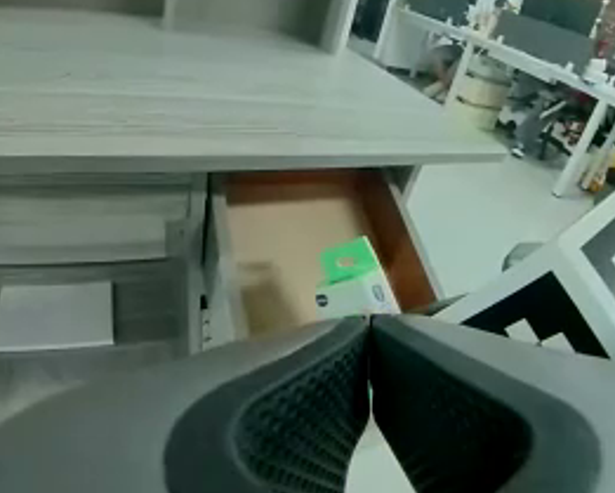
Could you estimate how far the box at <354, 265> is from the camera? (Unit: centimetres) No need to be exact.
25 centimeters.
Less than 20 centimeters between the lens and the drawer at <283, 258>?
No.
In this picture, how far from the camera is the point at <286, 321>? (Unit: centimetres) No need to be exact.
32 centimeters.
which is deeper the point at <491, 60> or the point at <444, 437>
The point at <491, 60>.
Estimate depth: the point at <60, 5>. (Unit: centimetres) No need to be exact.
39 centimeters.
